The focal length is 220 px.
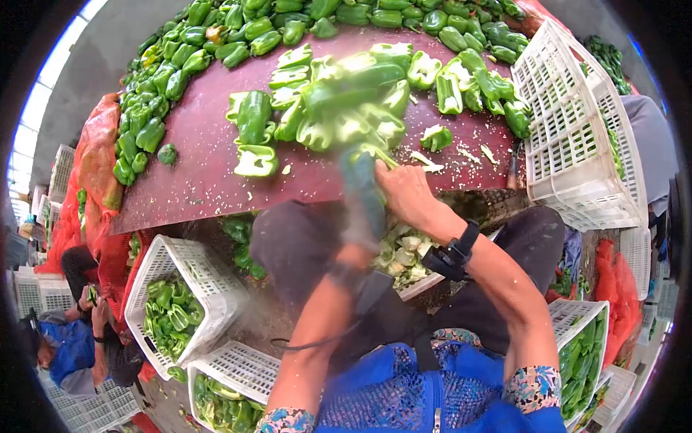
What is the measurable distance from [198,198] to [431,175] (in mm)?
561

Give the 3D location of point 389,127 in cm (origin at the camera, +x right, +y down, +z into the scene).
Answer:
(8.5, -17.9, 41.7)

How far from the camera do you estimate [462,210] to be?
2.200 ft

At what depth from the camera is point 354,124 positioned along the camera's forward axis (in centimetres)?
44.9

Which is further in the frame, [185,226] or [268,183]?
[185,226]

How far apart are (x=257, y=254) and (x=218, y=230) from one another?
2.072ft

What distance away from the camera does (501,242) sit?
419mm

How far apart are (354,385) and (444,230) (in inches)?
10.12

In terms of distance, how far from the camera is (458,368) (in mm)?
238

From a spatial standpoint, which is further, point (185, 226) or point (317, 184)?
point (185, 226)

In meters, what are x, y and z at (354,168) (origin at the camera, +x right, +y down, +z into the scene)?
(0.013, -0.068, 0.314)

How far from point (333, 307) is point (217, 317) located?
534 mm

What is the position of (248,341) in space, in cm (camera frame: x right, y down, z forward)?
(-40.3, 50.8, 74.9)

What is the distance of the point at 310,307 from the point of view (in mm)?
315

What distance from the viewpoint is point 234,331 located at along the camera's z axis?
75.0 cm

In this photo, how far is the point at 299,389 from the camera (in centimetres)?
23.3

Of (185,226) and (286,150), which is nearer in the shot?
(286,150)

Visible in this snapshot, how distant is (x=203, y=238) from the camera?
0.845 metres

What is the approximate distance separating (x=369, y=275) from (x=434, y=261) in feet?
0.344

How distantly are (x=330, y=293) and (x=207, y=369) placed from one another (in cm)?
60.5

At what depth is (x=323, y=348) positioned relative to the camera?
28.9cm
